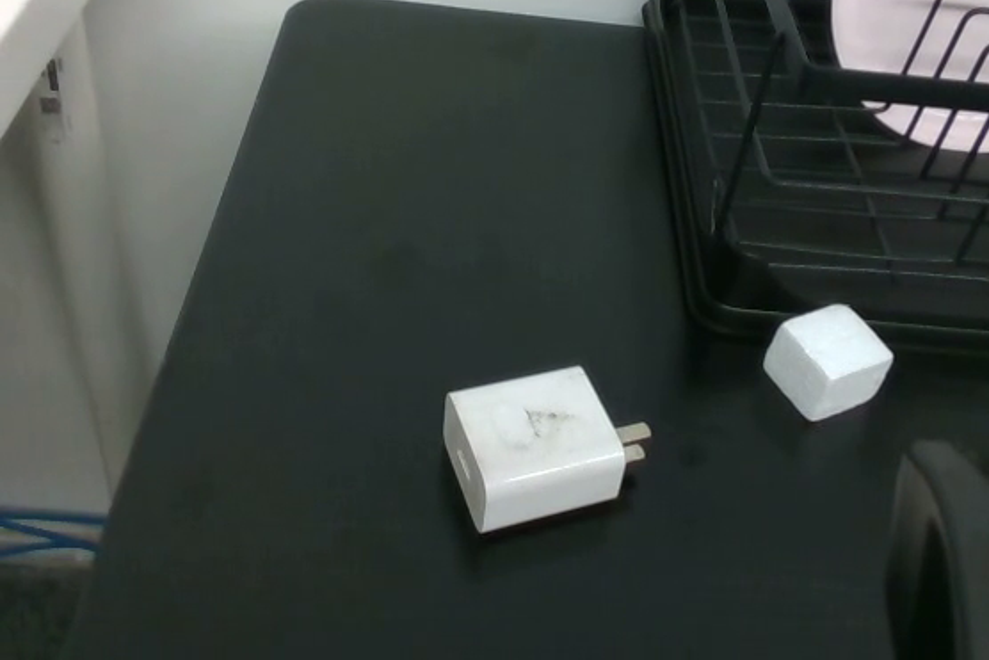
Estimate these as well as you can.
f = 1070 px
Input: Can you estimate how wide the white cube at 828,358 actually is? A rough figure will do.
Output: Something like 4 cm.
Input: Before I pick it up, is the white plug at 536,447 wider than 8 cm? Write 1 for yes and 0 for no.
Output: 0
Input: Given the white plug at 536,447 and the rack at 808,207, return the one farther from the camera.
Output: The rack is the farther one.
Input: Depth estimate for the white cube at 828,358, please. A rough figure will do.
Output: The depth is 43 cm.
